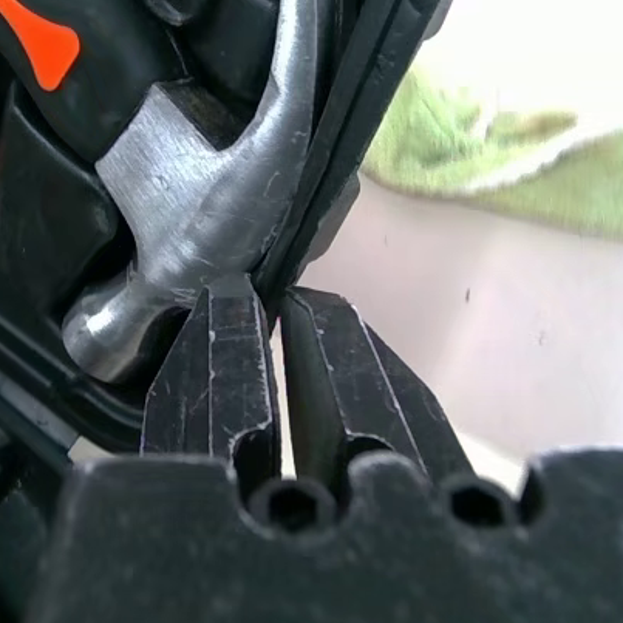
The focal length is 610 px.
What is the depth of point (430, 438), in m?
0.067
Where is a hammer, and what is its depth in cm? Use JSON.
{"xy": [203, 200], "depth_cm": 10.7}
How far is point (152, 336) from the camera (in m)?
0.140
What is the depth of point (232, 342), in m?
0.080
